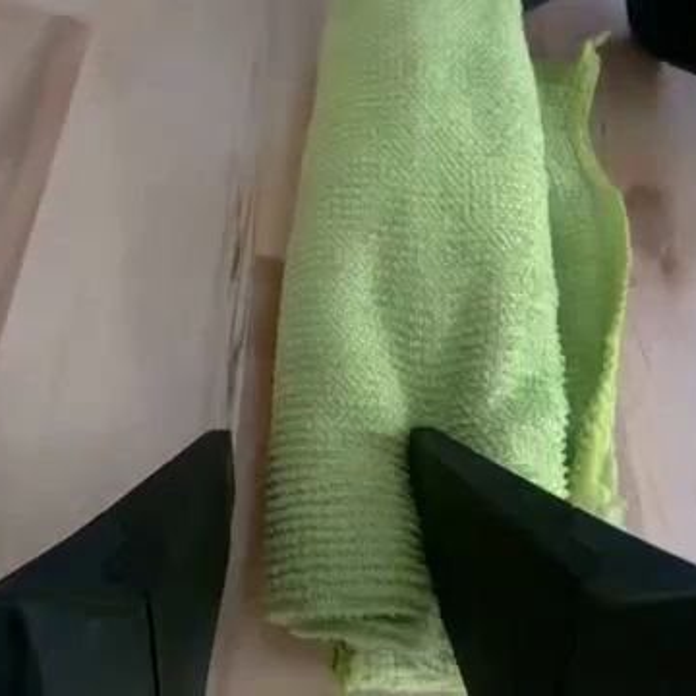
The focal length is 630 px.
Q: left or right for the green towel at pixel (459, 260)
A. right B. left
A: A
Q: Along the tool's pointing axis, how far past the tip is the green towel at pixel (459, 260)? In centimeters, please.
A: 1.7 cm.
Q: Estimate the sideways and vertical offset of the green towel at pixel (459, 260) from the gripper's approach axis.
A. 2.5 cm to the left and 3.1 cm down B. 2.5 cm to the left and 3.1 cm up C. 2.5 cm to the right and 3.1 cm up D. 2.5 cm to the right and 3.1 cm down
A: C
